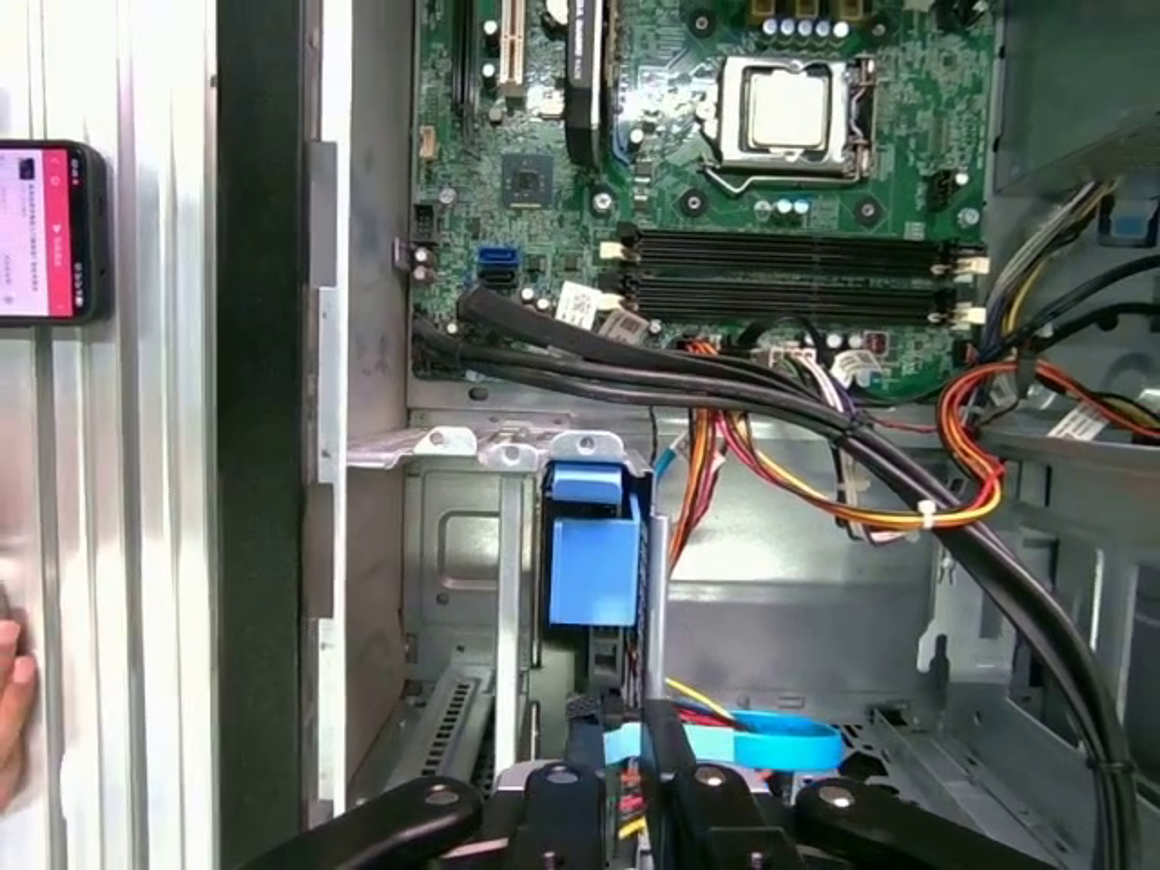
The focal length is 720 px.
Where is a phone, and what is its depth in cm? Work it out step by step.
Pixel: (46, 236)
Edges: (57, 140), (57, 321)
Apparent span = 321 − 140 = 181 px
Real span ≈ 7.8 cm
Depth = focal length × real span / apparent span = 720 × 7.8 / 181 = 31.0 cm
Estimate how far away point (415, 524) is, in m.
0.33
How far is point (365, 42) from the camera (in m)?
0.25
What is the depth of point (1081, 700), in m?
0.21
